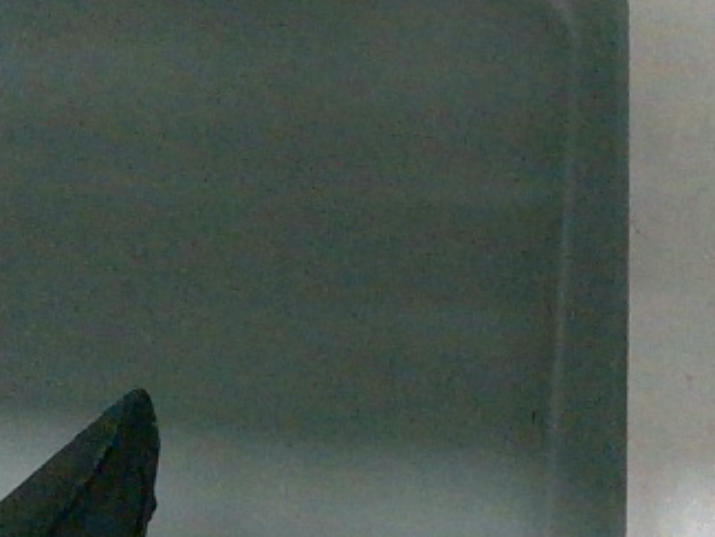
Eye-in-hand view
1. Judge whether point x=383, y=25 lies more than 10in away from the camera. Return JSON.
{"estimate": false}
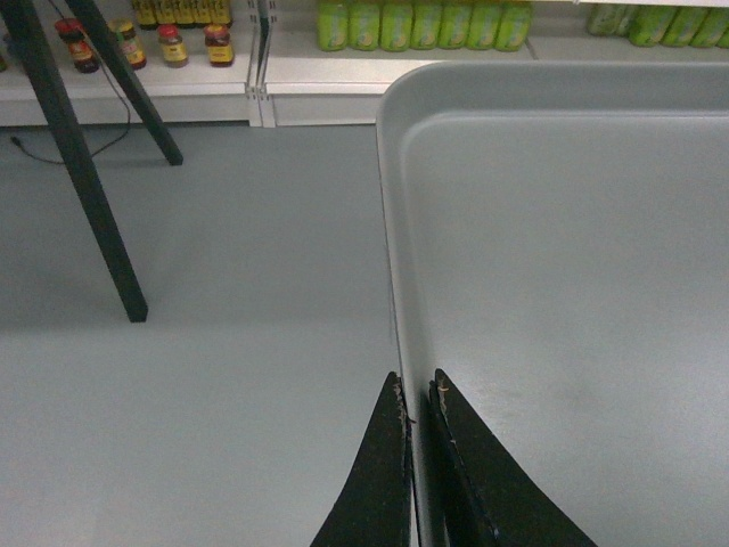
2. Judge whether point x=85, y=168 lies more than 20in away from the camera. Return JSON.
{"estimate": true}
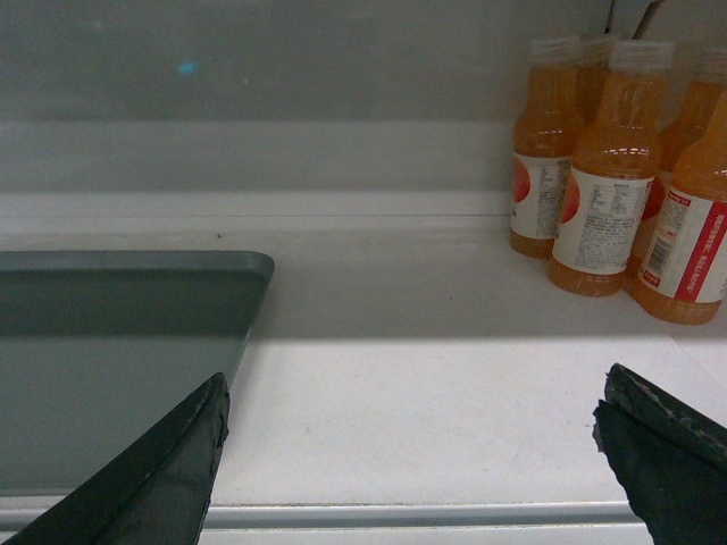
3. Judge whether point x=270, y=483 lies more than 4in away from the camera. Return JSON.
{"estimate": true}
